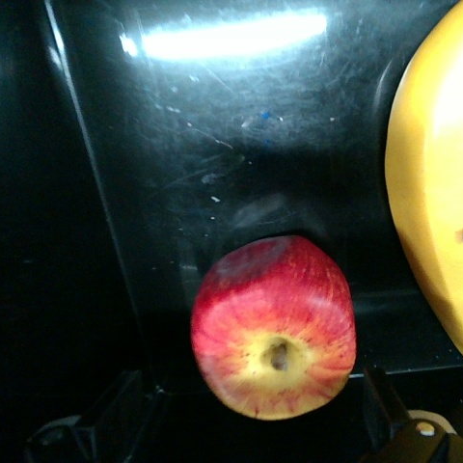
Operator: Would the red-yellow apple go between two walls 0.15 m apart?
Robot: yes
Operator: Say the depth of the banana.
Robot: 0.147 m
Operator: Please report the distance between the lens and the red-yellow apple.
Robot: 0.134 m
